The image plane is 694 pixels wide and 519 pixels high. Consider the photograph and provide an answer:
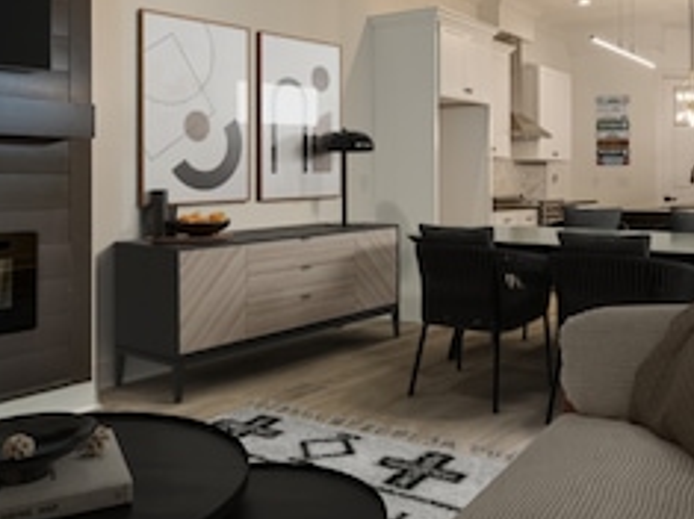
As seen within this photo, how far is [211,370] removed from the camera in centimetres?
459

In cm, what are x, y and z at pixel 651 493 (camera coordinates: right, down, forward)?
(65, 49, 161)

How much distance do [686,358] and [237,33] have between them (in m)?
3.61

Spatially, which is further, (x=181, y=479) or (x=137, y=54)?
(x=137, y=54)

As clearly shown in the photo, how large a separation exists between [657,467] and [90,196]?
299cm

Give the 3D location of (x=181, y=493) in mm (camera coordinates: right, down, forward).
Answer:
(-334, 482, 1713)

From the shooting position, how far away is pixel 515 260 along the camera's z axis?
3931 mm

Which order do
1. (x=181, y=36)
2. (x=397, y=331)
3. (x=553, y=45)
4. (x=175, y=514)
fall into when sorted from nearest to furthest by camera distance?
1. (x=175, y=514)
2. (x=181, y=36)
3. (x=397, y=331)
4. (x=553, y=45)

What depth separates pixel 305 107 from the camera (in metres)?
5.19

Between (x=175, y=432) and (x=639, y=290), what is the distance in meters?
2.06

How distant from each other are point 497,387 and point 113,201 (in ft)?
7.29

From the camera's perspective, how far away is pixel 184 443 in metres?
2.01

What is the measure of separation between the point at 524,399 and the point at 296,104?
8.17 feet

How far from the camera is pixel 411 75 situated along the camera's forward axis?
219 inches

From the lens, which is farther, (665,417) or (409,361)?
(409,361)

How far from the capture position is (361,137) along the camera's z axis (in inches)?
202

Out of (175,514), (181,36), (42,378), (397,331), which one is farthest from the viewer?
(397,331)

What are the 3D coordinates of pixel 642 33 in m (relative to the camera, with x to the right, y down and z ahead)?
(3.42, -2.62, 8.37)

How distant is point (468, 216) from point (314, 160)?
5.67 ft

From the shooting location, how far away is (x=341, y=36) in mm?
5476

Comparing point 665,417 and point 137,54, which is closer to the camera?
point 665,417

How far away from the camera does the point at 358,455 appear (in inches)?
122

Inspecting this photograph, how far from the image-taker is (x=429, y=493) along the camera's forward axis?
2728 mm
